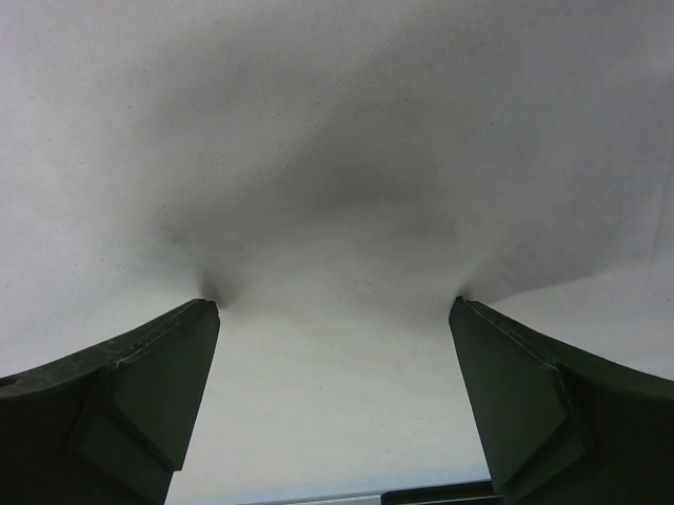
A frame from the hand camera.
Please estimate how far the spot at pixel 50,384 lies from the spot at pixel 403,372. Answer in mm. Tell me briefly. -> Estimated: 134 mm.
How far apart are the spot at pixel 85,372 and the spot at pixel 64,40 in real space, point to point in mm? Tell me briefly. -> That's roughly 69 mm.
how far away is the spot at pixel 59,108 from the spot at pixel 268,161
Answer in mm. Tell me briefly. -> They're about 51 mm apart.
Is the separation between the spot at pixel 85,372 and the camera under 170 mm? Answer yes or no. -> yes
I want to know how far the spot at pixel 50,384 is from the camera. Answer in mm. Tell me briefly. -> 71 mm or so.
